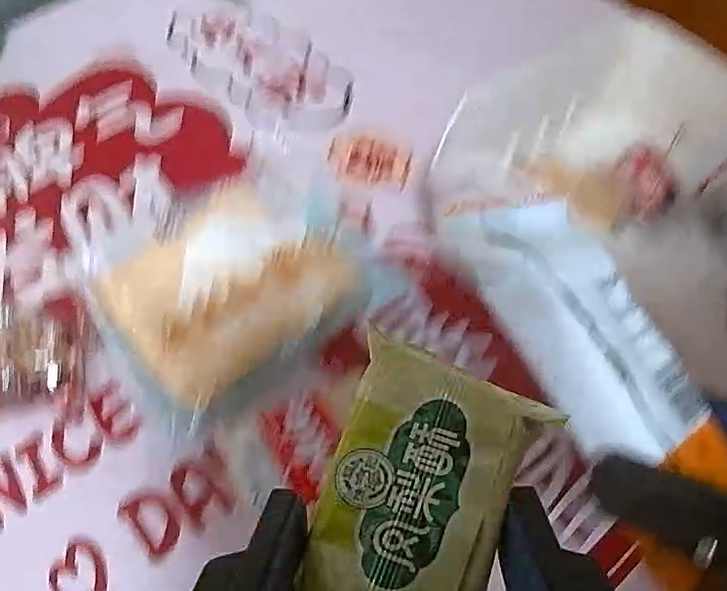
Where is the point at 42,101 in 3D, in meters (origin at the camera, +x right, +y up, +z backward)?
(-0.256, 0.159, -0.414)

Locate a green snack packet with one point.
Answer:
[422,502]

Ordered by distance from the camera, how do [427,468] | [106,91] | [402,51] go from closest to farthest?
1. [427,468]
2. [106,91]
3. [402,51]

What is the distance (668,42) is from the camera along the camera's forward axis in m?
0.366

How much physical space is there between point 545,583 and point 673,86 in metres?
0.414

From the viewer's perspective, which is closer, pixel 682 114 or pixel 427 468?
pixel 427 468

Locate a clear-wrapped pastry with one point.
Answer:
[223, 297]

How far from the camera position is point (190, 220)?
0.983 feet

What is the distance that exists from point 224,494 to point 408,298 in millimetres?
137

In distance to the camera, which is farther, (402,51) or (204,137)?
(402,51)

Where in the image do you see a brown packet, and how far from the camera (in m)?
(8,357), 0.250 m

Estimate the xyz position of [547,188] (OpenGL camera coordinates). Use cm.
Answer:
(10.4, 6.2, -32.9)

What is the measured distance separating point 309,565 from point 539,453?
0.190 m

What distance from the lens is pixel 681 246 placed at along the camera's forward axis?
1.154ft

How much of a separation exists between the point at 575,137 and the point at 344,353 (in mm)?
240

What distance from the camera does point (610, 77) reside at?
395 millimetres

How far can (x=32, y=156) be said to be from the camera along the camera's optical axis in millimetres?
373

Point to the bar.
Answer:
(601,329)

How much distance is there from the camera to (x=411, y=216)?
1.151ft

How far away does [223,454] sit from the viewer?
0.819 ft

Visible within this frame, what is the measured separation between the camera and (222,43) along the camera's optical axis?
1.518 feet
